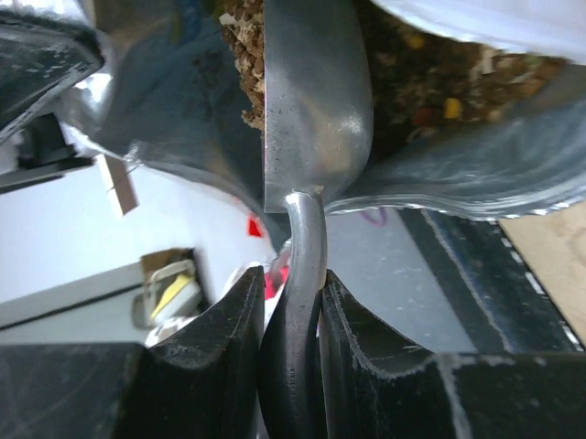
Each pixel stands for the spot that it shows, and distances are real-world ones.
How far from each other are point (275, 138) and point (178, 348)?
72 millimetres

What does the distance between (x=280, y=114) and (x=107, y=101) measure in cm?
8.5

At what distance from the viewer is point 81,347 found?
3.3 cm

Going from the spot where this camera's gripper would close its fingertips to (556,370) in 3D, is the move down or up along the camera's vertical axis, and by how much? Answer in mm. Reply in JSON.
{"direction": "up", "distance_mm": 16}

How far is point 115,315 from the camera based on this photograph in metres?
2.70

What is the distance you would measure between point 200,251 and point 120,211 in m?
1.42

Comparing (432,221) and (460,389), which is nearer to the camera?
(460,389)

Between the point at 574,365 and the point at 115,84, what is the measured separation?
17.1 cm

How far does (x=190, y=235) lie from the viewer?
8.797 feet

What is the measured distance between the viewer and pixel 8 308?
95.92 inches

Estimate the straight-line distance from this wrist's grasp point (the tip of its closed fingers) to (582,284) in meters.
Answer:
0.23

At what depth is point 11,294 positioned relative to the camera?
2383mm

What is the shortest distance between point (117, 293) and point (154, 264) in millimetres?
428

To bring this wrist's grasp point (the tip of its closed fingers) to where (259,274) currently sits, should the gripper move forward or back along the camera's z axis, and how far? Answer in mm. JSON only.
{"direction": "back", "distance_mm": 18}

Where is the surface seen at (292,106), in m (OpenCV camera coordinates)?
(0.000, -0.034, 0.122)

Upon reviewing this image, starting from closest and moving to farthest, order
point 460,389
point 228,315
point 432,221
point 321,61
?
point 460,389 → point 228,315 → point 321,61 → point 432,221

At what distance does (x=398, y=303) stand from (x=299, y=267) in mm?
411

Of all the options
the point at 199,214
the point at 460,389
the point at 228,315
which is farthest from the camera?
the point at 199,214

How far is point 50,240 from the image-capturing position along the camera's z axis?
254.6cm

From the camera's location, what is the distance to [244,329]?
0.09 metres

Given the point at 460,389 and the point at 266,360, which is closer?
the point at 460,389

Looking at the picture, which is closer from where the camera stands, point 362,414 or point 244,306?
point 362,414

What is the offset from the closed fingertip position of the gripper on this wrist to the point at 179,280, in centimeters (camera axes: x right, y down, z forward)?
(-71.5, 35.4, 234.4)

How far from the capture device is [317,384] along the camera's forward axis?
0.11m

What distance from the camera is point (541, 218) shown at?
11.18 inches

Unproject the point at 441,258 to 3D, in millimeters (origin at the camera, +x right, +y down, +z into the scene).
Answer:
(149, 39, 395)

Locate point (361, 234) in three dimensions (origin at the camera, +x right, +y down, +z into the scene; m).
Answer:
(0.094, 0.021, 0.546)
